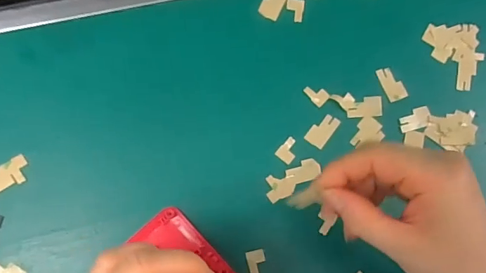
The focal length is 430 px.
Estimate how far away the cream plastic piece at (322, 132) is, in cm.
32.5
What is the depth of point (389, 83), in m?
0.33
